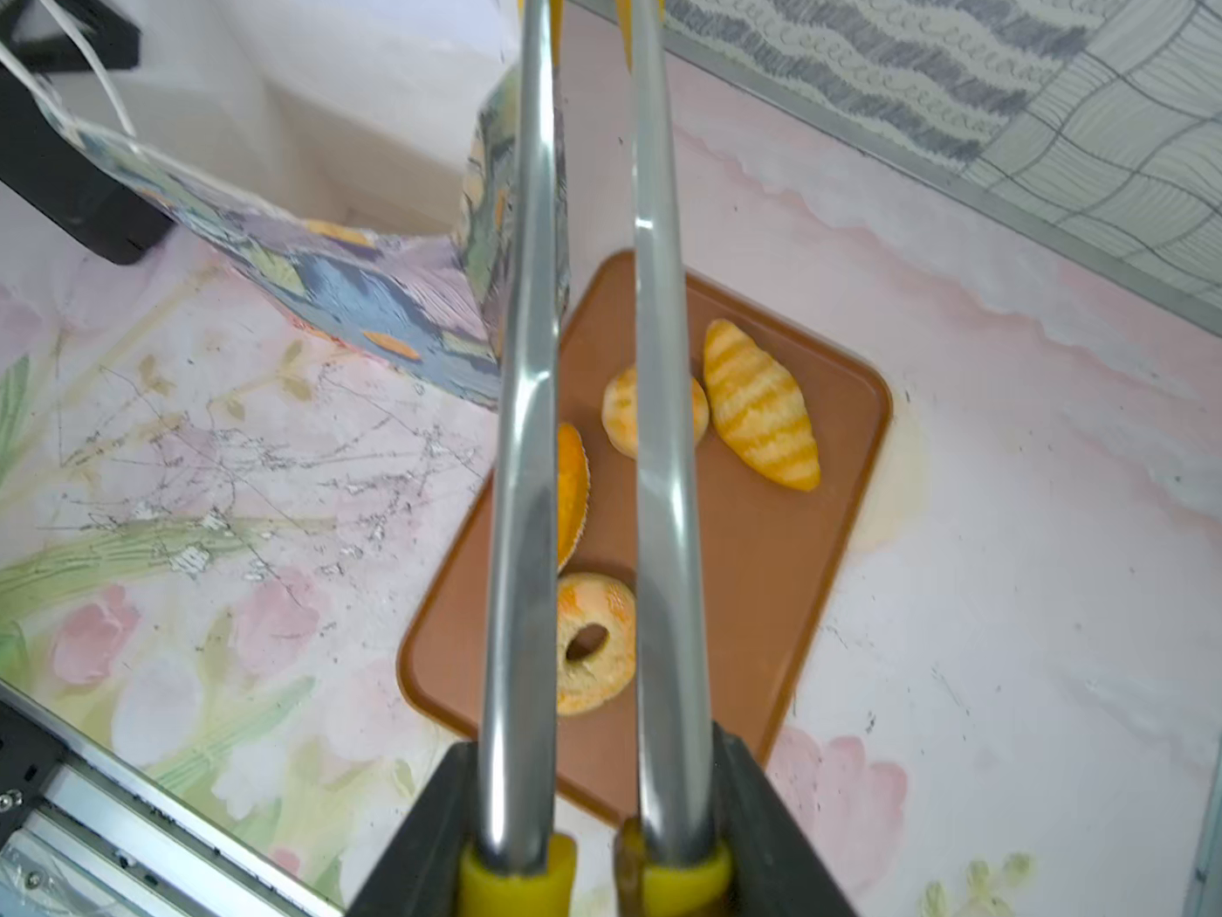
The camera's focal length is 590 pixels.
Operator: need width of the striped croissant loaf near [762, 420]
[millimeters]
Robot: 68 mm
